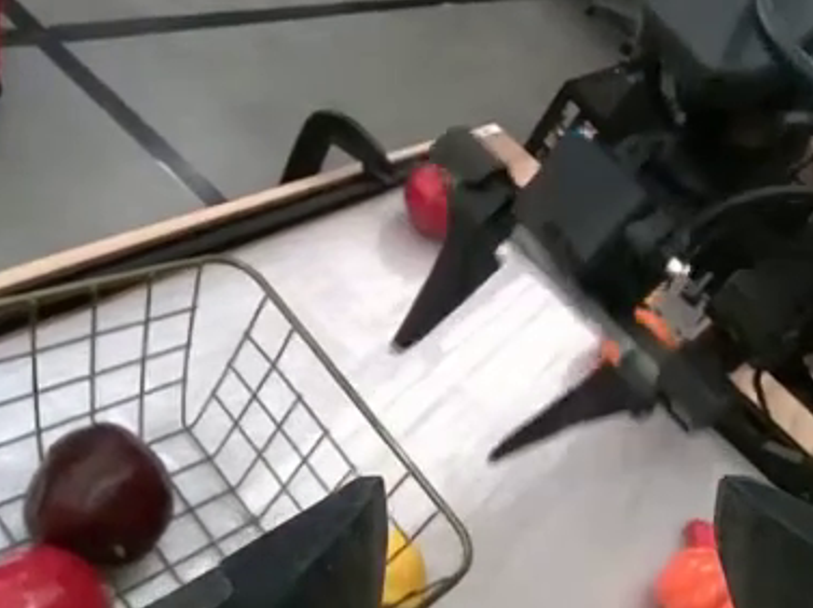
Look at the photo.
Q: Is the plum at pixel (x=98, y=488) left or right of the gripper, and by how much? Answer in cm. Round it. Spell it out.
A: Left: twenty centimetres.
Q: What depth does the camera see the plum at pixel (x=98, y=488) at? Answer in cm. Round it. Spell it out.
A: Thirty-four centimetres.
